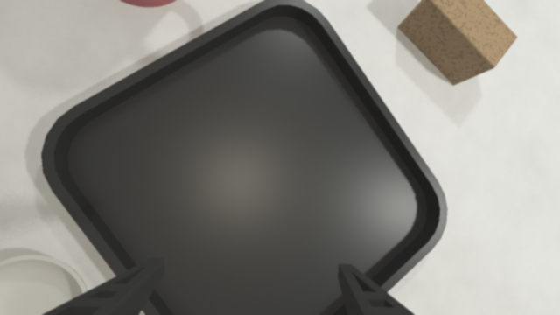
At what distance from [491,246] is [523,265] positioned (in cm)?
4.6

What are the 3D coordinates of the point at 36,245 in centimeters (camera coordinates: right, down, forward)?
(-18.7, 6.7, 19.9)

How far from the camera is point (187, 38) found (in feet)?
0.769

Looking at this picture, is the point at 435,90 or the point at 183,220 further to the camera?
the point at 435,90

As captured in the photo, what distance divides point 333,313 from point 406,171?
0.495 feet

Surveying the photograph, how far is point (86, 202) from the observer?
20.1cm

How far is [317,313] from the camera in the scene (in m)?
0.231

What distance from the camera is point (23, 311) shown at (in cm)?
19.1

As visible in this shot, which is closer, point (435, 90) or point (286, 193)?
point (286, 193)

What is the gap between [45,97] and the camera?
0.209 m

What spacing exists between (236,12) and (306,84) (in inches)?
3.71

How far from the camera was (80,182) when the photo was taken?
206 mm

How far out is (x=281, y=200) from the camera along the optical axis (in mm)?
234

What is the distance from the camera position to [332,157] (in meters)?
0.247

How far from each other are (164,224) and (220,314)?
89mm

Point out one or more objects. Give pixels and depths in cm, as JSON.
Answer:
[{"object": "bowl", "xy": [37, 284], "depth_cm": 19.4}, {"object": "box", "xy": [458, 36], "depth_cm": 23.8}, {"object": "tray", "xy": [248, 171], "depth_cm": 23.1}]

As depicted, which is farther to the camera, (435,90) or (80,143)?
(435,90)

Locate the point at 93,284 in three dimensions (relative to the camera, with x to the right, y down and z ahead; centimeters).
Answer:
(-14.7, 10.0, 20.4)
